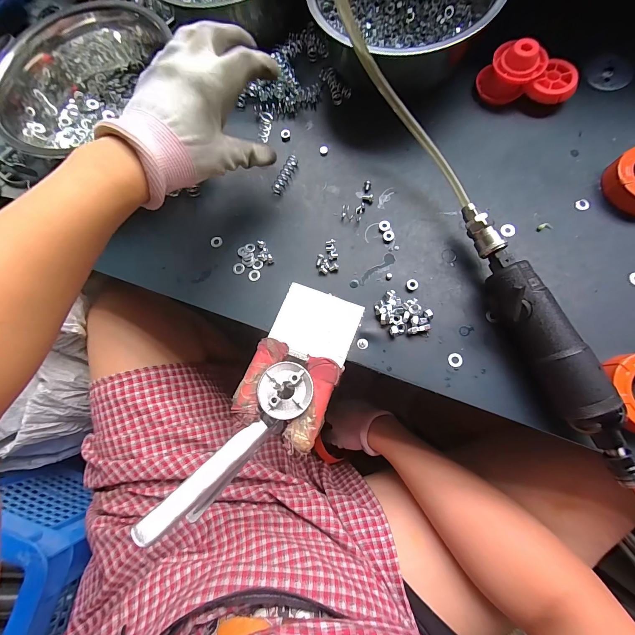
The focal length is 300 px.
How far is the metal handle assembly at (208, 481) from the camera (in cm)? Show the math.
Opposite edges: (301, 364), (145, 547)
Real size ≈ 19.0 cm
Apparent size = √((301 − 145)² + (547 − 364)²) = 240 px
Depth = focal length × real size ÷ apparent size = 300 × 19.0 ÷ 240 = 23.8 cm
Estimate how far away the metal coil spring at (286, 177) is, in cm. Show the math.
Opposite edges: (295, 156), (274, 194)
Real size ≈ 4.7 cm
Apparent size = √((295 − 274)² + (194 − 156)²) = 43 px
Depth = focal length × real size ÷ apparent size = 300 × 4.7 ÷ 43 = 32.8 cm
